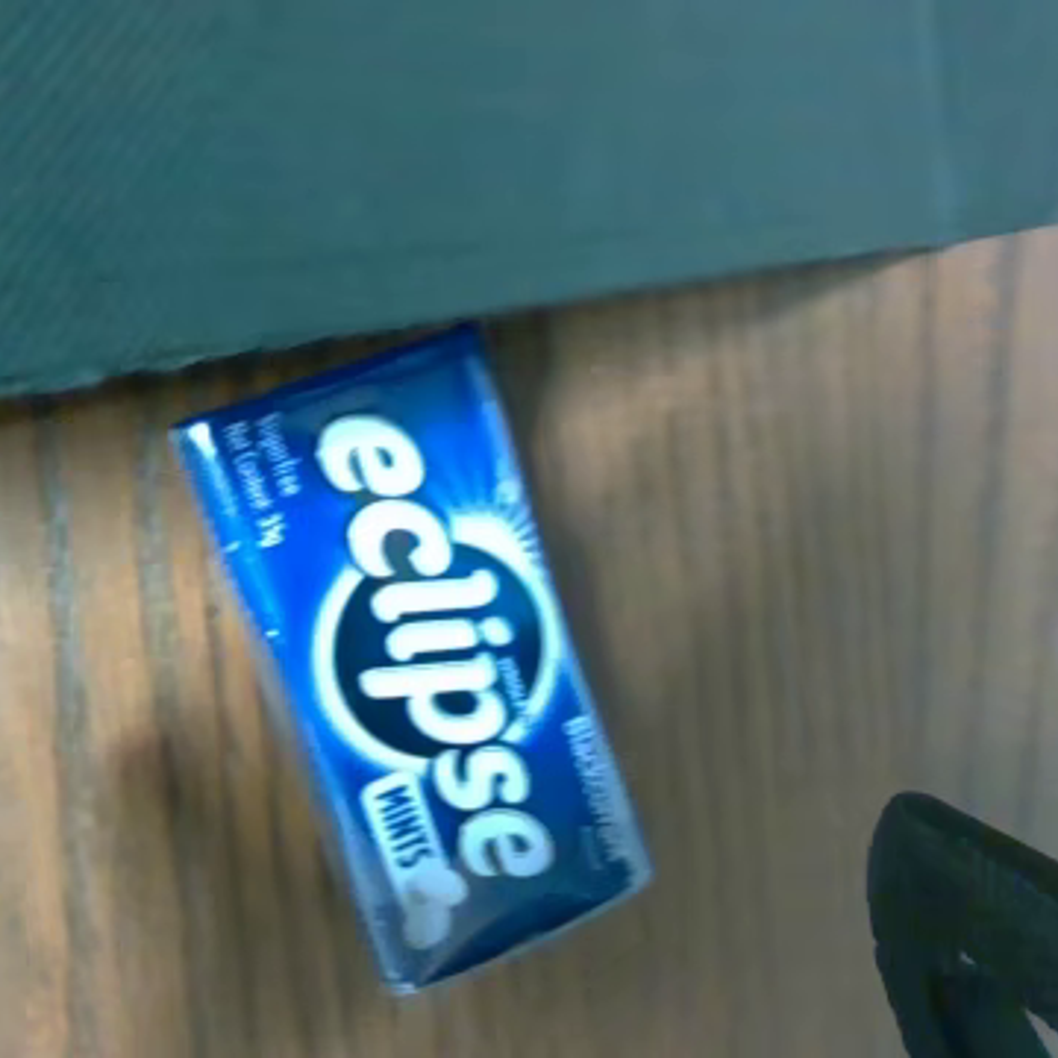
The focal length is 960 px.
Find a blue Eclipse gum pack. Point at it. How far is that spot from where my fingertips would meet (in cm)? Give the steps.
Where the fingertips would meet: at (391, 875), depth ≈ 9.5 cm
Blue Eclipse gum pack: at (354, 471), depth ≈ 11.1 cm
Ahead = object depth - fingertip depth = 11.1 - 9.5 = 1.6 cm
Right of the fingertips ≈ -0.4 cm
Down from the fingertips ≈ -4.1 cm
Straight-line distance = √(ahead² + right² + down²) = √(1.6² + (-0.4)² + (-4.1)²) = 4.4 cm
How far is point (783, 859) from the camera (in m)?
0.16
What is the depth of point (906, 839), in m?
0.09
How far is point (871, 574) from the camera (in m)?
0.16
